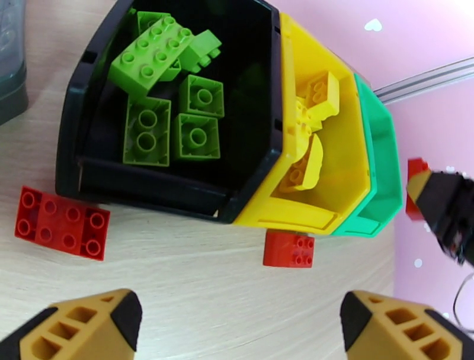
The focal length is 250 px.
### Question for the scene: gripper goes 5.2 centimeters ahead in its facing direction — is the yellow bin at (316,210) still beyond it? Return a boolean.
true

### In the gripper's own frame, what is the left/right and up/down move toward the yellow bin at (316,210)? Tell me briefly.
Go 6.6 centimeters right and 3.1 centimeters down.

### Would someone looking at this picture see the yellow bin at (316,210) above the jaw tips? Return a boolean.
True.

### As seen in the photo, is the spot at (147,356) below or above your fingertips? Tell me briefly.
The spot at (147,356) appears below the fingertips in the photo.

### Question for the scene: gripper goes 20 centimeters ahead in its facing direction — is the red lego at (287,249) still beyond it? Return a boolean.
false

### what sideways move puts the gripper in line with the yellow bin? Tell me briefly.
Looks like 6.6 centimeters right.

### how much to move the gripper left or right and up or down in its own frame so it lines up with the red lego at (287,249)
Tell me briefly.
The gripper should go 4.2 centimeters right and 6.8 centimeters down.

